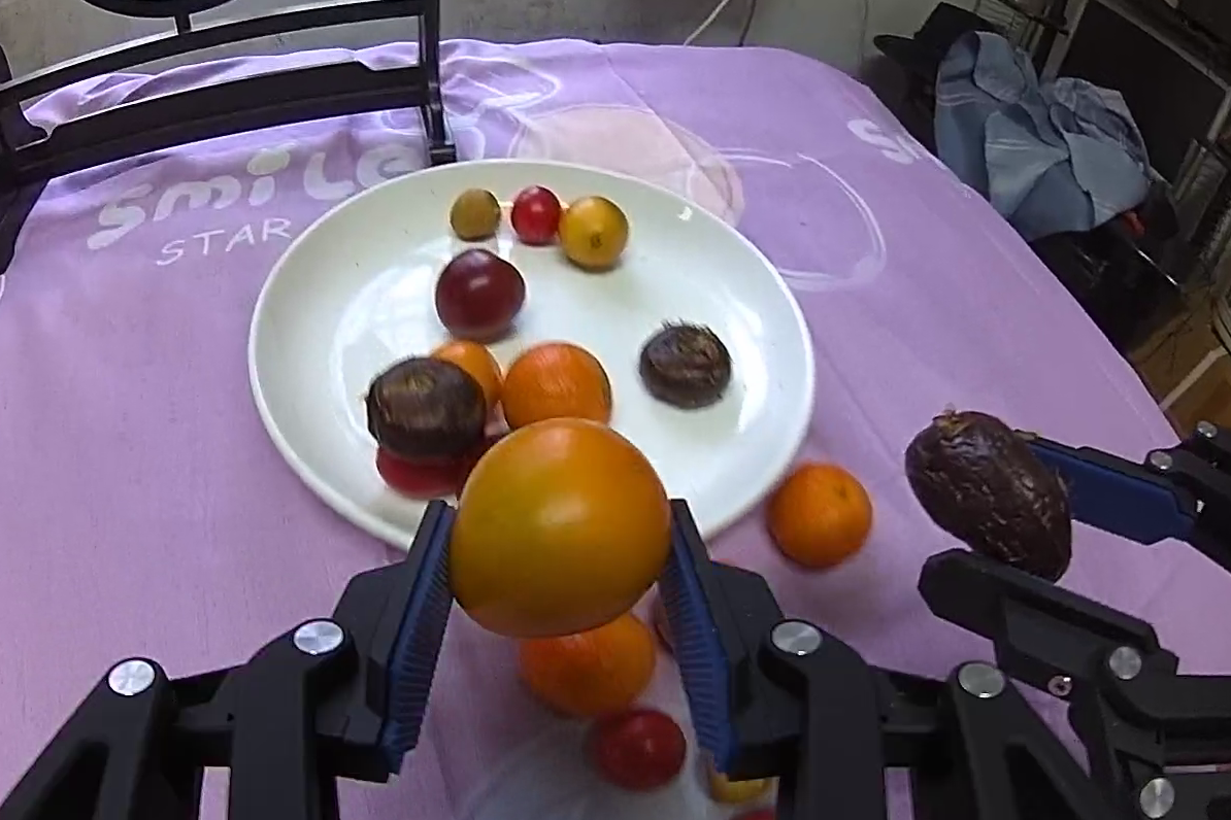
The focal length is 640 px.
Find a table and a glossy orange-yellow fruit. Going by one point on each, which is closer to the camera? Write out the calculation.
Table: pixel (50, 407), depth ≈ 24.7 cm
Glossy orange-yellow fruit: pixel (560, 527), depth ≈ 9.4 cm
Comparison: 9.4 < 24.7
Closer to the camera: glossy orange-yellow fruit
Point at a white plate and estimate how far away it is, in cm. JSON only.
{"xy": [348, 283], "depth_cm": 31.0}
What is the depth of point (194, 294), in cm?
30.6
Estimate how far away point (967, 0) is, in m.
1.04
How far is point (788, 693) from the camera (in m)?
0.07
